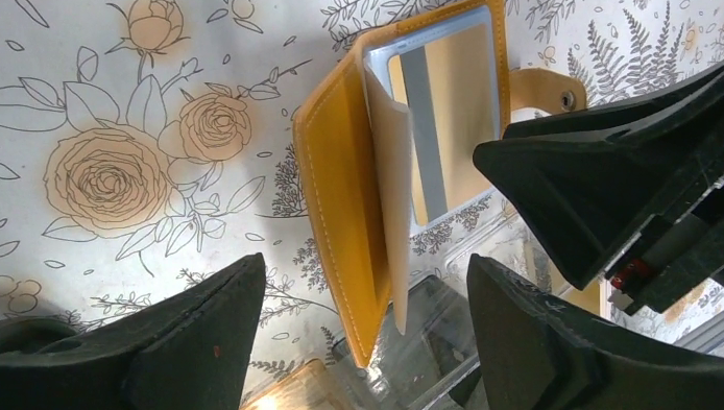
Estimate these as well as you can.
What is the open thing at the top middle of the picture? It looks like a yellow-orange card holder or small wallet, lying open.
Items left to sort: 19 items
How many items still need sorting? 19 items.
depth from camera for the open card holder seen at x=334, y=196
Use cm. 13.6
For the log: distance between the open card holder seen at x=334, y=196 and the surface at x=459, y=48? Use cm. 10.4
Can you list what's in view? An open yellow-orange card holder, clear plastic containers, black gripper parts and a floral-patterned surface.
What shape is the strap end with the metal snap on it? It is a short tab with a rounded end.
